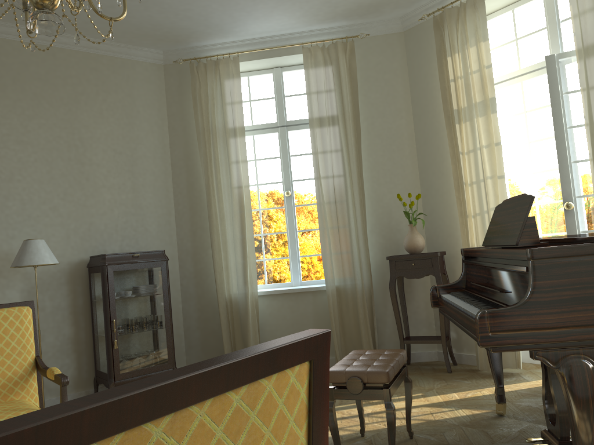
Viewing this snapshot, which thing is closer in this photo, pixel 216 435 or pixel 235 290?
pixel 216 435

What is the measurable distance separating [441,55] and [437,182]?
1.23m

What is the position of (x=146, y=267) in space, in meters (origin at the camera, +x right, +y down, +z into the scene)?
(-1.43, 0.43, 4.89)

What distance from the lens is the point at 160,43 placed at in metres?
5.51

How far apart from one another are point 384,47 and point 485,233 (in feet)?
7.53

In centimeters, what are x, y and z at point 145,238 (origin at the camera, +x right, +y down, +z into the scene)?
(-161, 17, 548)

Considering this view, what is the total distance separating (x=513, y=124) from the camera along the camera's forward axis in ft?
16.1

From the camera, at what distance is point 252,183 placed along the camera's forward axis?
19.5 feet

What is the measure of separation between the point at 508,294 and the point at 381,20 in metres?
3.80

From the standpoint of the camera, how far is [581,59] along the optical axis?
3.96m

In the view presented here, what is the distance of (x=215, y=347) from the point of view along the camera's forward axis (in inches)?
220

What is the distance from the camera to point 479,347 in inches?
184

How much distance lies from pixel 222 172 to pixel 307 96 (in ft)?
3.98

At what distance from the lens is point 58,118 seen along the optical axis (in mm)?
5064

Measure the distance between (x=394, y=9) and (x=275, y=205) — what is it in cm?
243

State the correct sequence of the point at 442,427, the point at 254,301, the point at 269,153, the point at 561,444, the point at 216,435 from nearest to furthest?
the point at 216,435 < the point at 561,444 < the point at 442,427 < the point at 254,301 < the point at 269,153

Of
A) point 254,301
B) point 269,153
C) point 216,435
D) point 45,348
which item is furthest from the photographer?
point 269,153

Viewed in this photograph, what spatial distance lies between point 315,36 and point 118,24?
2014 mm

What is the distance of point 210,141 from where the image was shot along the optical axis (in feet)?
18.2

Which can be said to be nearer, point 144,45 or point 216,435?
point 216,435

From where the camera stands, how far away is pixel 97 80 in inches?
210

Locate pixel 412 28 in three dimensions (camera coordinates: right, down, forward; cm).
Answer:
(121, -205, 542)

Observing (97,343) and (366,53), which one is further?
(366,53)
